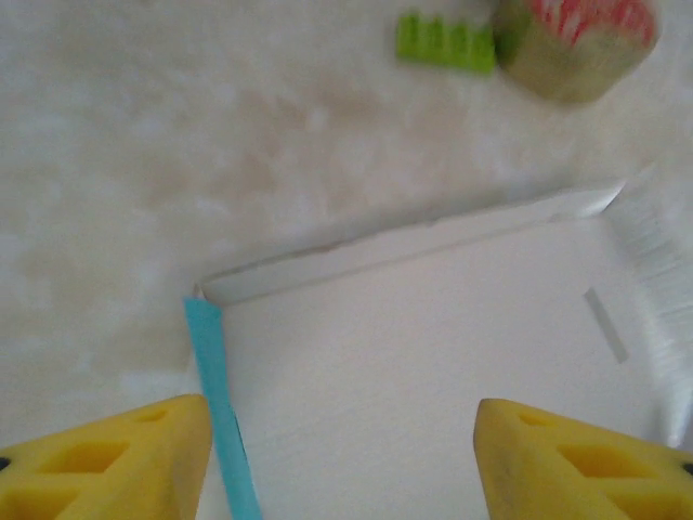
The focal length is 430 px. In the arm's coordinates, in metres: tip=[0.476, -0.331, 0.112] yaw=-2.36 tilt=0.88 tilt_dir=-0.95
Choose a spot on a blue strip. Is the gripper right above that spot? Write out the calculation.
Blue strip: at (222, 401)
Where the gripper would land: (298, 433)
Error right in the picture: about -0.033 m
Error up in the picture: about 0.011 m
Picture right, in the arm's axes = (cos(yaw), sin(yaw)) = (cos(-2.36), sin(-2.36)) = (-0.710, -0.704)
Picture up, in the arm's axes = (-sin(yaw), cos(yaw)) = (0.704, -0.710)
Move = error right * picture right + error up * picture up = -0.033 * (-0.710, -0.704) + 0.011 * (0.704, -0.710) = (0.031, 0.015) m
New position = tip + move = (0.476, -0.331) + (0.031, 0.015) = (0.507, -0.316) m
Distance to move = sqrt(0.031^2 + 0.015^2) = 0.034 m
Lined up (within 0.02 m)? 0.034 >= 0.02, so no
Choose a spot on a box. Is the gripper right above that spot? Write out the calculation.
Box: at (433, 356)
Where the gripper would land: (298, 433)
Error right in the picture: about 0.062 m
Error up in the picture: about 0.034 m
Picture right, in the arm's axes = (cos(yaw), sin(yaw)) = (cos(-2.36), sin(-2.36)) = (-0.710, -0.704)
Picture up, in the arm's axes = (-sin(yaw), cos(yaw)) = (0.704, -0.710)
Move = error right * picture right + error up * picture up = 0.062 * (-0.710, -0.704) + 0.034 * (0.704, -0.710) = (-0.020, -0.068) m
New position = tip + move = (0.476, -0.331) + (-0.020, -0.068) = (0.456, -0.399) m
Distance to move = sqrt((-0.020)^2 + (-0.068)^2) = 0.071 m
Lined up (within 0.02 m)? 0.071 >= 0.02, so no
